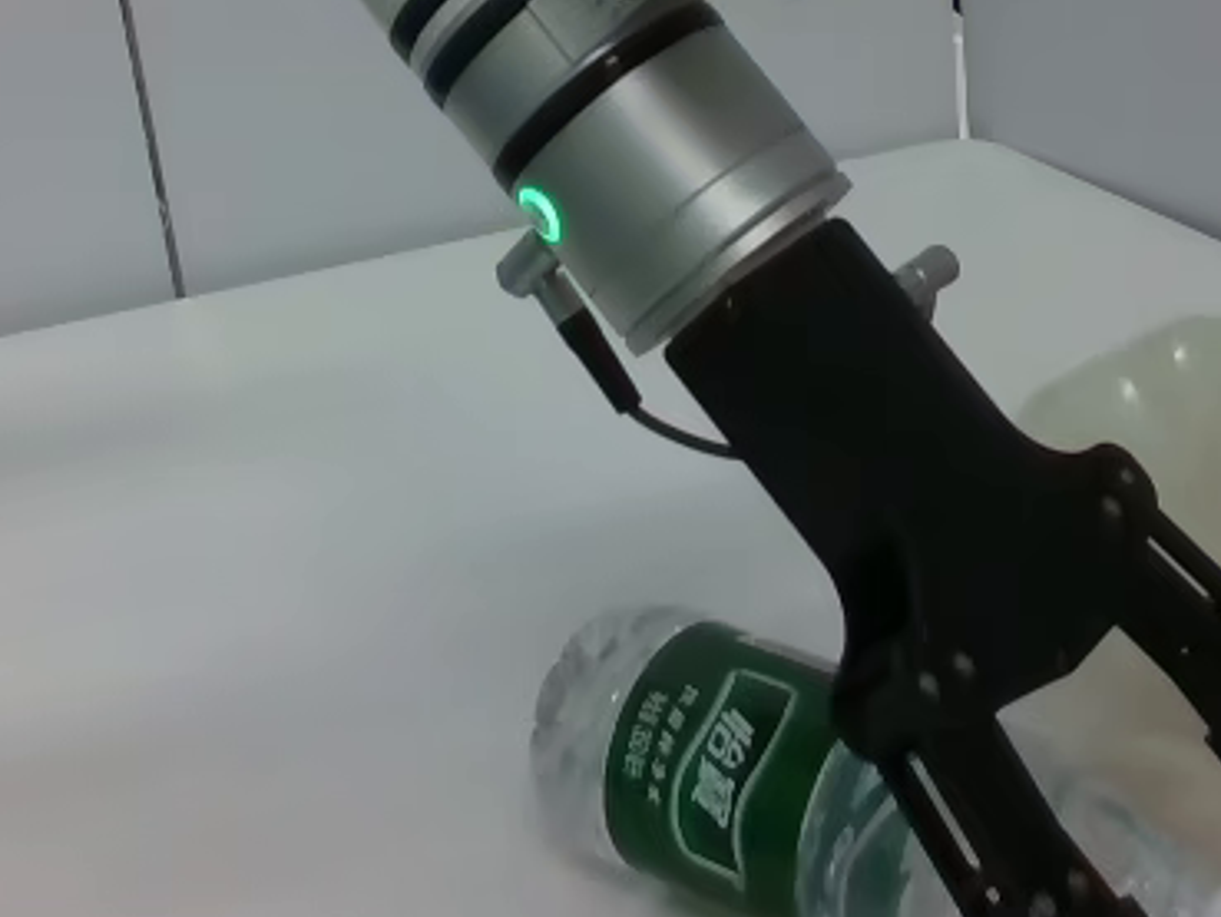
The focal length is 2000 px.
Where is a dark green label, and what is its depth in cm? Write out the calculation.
Location: (723, 739)
Edges: (695, 891), (740, 633)
Size in pixels = sqrt((740 - 695)^2 + (891 - 633)^2) = 262 px
True size ≈ 5.7 cm
Depth = focal length * true size / size in pixels = 2000 * 5.7 / 262 = 43.5 cm
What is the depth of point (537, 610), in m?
0.608
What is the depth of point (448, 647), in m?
0.591
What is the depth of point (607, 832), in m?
0.458
